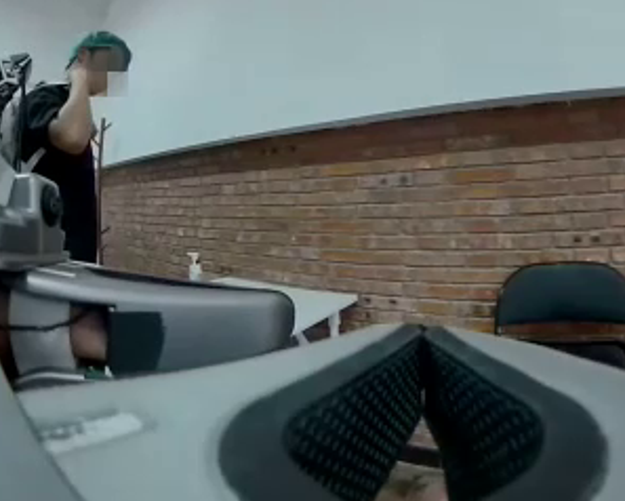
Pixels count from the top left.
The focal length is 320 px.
The actual distance between point column 565, row 66 and point column 554, row 255 is close to 61.0 cm.
Point column 430, row 129 lies at a distance from point column 375, row 363 of about 110.2 cm.
Along the camera's viewing axis, point column 565, row 66 is 59.2 cm out.
From where the picture was taken, point column 430, row 129 is about 101.5 cm away.
Along the camera's viewing axis, point column 615, row 203 is 67.3 cm out.
